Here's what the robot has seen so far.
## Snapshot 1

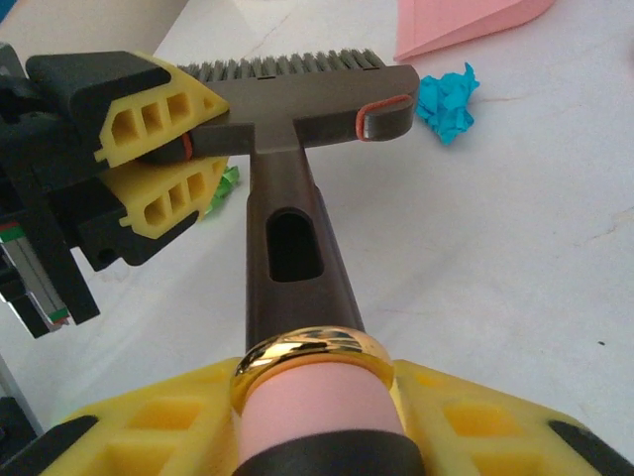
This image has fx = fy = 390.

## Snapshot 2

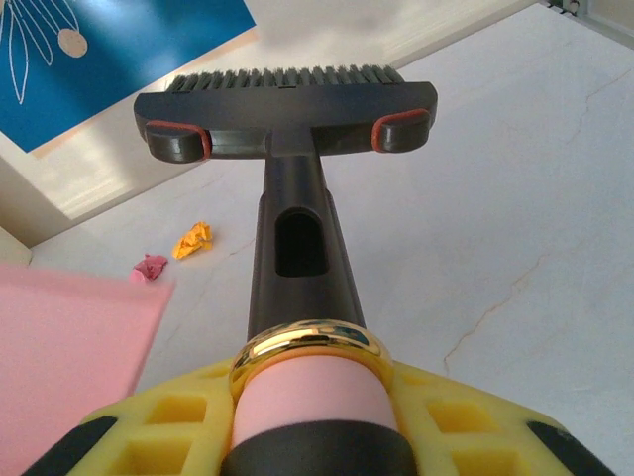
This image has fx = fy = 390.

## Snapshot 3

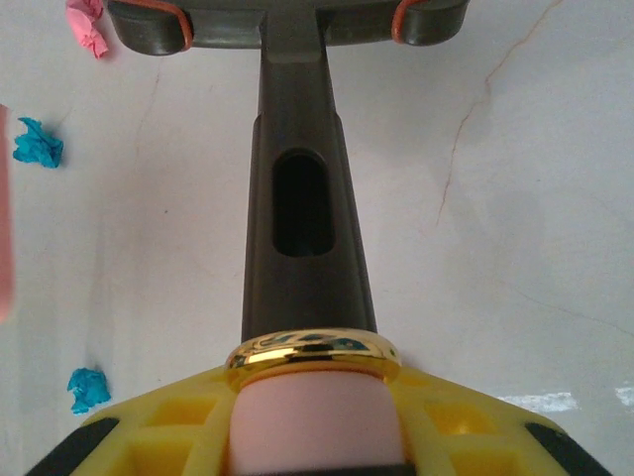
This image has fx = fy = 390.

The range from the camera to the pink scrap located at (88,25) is 33.5 cm.
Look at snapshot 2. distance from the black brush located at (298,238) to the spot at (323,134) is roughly 7.6 cm
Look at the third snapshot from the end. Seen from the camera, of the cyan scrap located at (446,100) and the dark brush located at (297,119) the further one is the cyan scrap.
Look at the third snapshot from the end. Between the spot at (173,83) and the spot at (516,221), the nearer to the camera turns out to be the spot at (173,83).
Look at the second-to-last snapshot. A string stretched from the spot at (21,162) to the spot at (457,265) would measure 67.5 cm.
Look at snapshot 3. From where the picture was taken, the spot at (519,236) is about 21.6 cm away.
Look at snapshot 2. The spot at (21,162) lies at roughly 61.7 cm from the camera.
